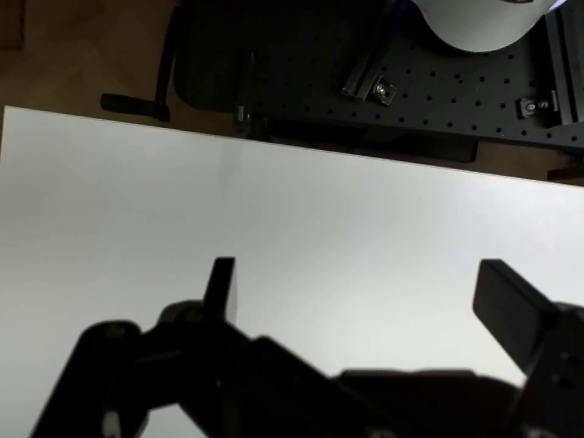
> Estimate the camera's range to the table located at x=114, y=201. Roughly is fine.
624 mm
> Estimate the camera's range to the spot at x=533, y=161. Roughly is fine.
1387 mm
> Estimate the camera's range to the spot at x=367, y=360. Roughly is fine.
624 mm
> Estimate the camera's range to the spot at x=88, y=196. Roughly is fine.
624 mm
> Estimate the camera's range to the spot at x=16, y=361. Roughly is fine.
647 mm
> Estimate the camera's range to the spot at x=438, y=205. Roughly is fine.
605 mm
